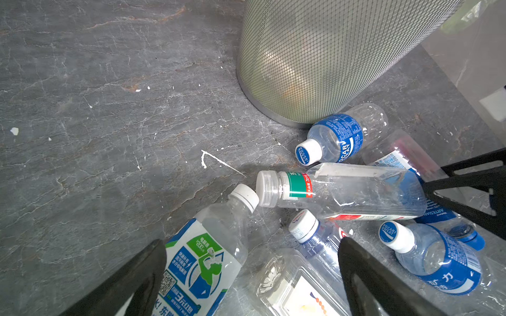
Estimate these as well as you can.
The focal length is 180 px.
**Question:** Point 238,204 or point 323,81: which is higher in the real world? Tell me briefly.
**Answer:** It's point 323,81.

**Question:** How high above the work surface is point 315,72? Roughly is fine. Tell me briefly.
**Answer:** It's 103 mm up.

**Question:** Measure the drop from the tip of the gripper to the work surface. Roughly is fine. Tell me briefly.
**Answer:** The tips are 122 mm up.

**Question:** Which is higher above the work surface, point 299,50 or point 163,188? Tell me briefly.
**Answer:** It's point 299,50.

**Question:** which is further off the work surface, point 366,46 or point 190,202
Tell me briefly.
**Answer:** It's point 366,46.

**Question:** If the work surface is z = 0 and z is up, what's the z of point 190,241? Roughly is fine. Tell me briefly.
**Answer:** It's 64 mm up.

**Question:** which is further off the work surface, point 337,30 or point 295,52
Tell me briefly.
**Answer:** Point 337,30 is higher.

